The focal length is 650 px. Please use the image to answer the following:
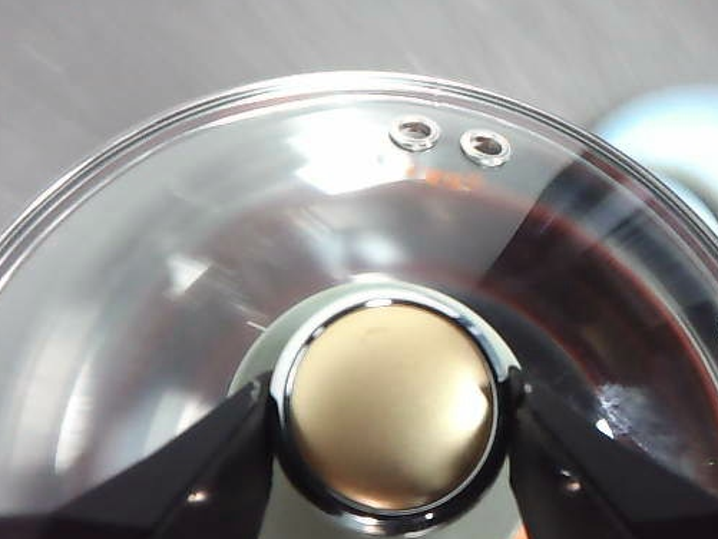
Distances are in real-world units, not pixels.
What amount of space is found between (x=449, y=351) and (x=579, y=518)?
0.119ft

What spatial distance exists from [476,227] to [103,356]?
0.350ft

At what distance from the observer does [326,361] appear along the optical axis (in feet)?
0.380

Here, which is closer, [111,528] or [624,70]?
[111,528]

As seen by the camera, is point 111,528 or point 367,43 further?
point 367,43

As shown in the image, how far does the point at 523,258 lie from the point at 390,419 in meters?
0.090

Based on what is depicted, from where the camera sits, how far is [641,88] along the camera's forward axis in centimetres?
41.1

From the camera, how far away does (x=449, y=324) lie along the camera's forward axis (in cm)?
11.9

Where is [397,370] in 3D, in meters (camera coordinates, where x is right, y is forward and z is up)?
(0.007, 0.114, -0.018)

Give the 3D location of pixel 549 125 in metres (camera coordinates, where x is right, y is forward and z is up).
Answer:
(0.056, 0.190, 0.043)

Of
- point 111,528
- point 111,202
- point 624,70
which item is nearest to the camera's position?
point 111,528

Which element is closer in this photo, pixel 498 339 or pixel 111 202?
pixel 498 339

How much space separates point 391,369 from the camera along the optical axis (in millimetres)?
114

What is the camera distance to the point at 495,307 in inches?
7.24

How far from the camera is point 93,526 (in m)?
0.067

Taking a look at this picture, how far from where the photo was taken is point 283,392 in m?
0.117

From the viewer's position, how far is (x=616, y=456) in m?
0.092

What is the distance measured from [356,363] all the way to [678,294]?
0.351ft

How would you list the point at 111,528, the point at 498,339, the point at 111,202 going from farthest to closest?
the point at 111,202, the point at 498,339, the point at 111,528

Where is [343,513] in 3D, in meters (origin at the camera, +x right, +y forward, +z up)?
(-0.003, 0.109, -0.040)

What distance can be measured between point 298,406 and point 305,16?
15.11 inches

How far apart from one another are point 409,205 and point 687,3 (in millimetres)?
369

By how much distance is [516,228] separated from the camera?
0.186 meters
